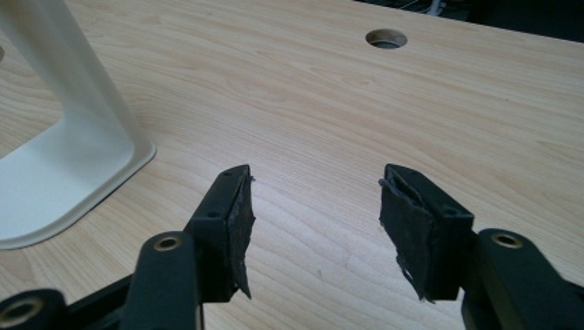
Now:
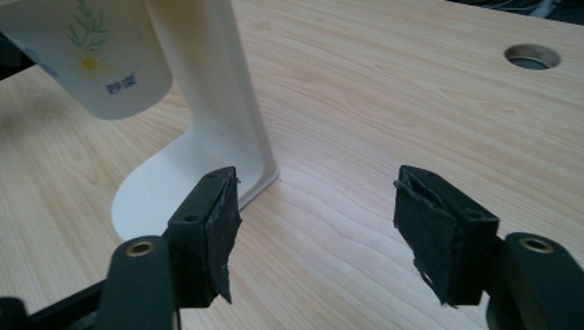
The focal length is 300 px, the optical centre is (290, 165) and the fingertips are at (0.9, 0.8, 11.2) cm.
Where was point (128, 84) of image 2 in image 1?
out of view
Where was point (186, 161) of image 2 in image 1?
[57, 152]
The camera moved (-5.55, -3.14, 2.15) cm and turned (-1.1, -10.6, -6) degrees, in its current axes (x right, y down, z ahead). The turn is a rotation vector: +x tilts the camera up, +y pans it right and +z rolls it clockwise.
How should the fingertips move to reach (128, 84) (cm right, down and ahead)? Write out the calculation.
Match in image 1: out of view, so can't triangulate
Depth by eye ~ 15.1 cm
Right of the camera = (x - centre x) * depth / focal length = (128 - 290) * 15.1 / 300 = -8.2 cm
Down from the camera = (y - centre y) * depth / focal length = (84 - 165) * 15.1 / 300 = -4.1 cm
Offset = (right, down, depth) - fingertips = (-8.2, -4.1, 15.1) - (0.9, 0.8, 11.2) = (-9.1, -4.9, 3.9) cm
Would closing now pinch that exact spot? no
